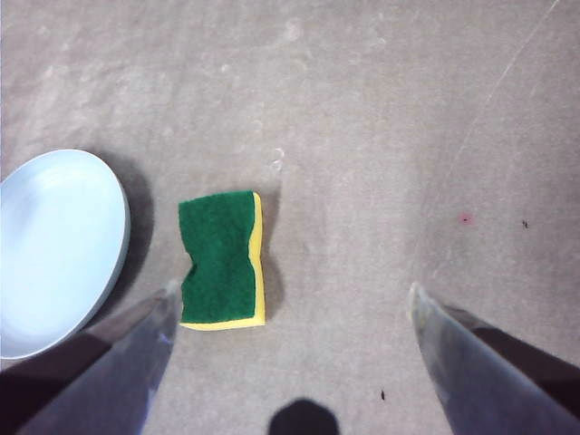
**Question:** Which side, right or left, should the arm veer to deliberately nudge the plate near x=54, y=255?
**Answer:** left

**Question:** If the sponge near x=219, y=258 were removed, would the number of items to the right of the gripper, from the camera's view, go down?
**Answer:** no

